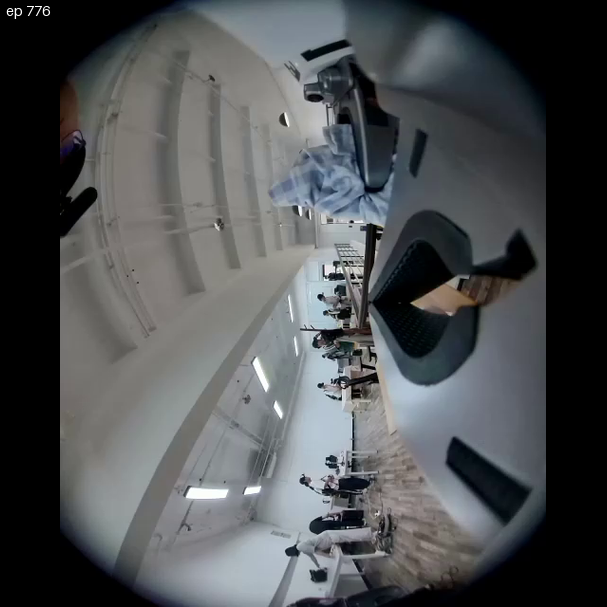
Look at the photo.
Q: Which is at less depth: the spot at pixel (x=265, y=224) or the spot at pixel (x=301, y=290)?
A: The spot at pixel (x=265, y=224)
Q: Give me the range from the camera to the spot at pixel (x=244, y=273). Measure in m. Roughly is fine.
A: About 3.2 meters
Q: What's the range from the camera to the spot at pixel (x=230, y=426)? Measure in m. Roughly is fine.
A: About 2.5 meters
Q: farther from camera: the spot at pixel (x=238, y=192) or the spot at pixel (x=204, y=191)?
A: The spot at pixel (x=238, y=192)
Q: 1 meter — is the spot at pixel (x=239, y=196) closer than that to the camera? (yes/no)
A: No
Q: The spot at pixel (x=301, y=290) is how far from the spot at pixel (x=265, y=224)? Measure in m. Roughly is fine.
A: About 3.0 meters
